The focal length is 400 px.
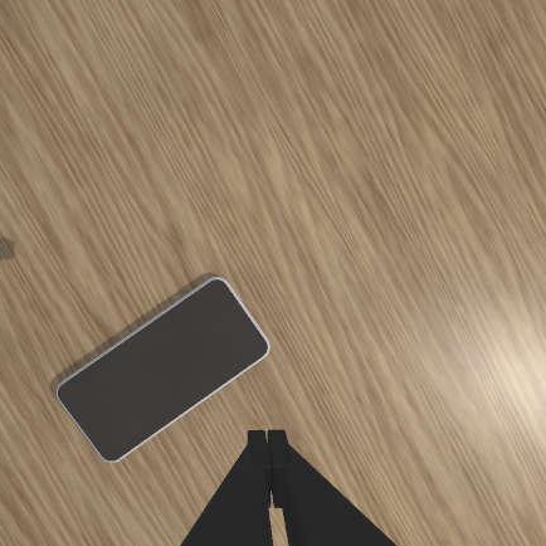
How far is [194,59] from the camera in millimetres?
288

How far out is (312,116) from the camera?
301mm

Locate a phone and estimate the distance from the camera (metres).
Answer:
(162, 369), 0.290 metres

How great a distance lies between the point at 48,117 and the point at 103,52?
2.45 inches

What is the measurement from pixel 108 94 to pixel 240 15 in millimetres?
114

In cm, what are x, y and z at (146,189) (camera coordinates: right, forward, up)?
(-9.4, 28.9, 6.2)

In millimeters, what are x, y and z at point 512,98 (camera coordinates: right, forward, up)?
(187, 319, 137)

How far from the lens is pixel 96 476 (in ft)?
0.97

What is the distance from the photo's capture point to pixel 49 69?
277 mm

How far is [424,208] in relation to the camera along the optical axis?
31.5 centimetres

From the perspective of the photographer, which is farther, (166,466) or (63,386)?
(166,466)

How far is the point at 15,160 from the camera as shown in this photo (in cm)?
27.7

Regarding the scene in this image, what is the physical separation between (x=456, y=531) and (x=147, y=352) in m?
0.28

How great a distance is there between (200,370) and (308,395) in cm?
8.6

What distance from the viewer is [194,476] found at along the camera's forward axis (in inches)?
12.01

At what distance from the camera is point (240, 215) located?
0.30 metres
